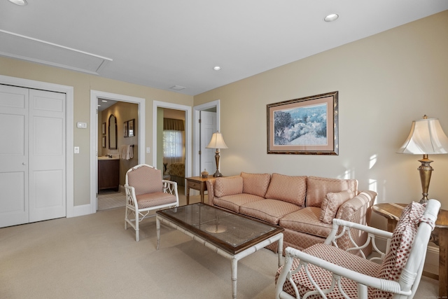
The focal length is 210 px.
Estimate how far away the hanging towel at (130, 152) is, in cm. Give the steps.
Edge pixels: (129, 145), (128, 160)
True size ≈ 37.5 cm
Apparent size = √((129 − 128)² + (160 − 145)²) = 15 px
Depth = focal length × true size ÷ apparent size = 210 × 37.5 ÷ 15 = 525.0 cm
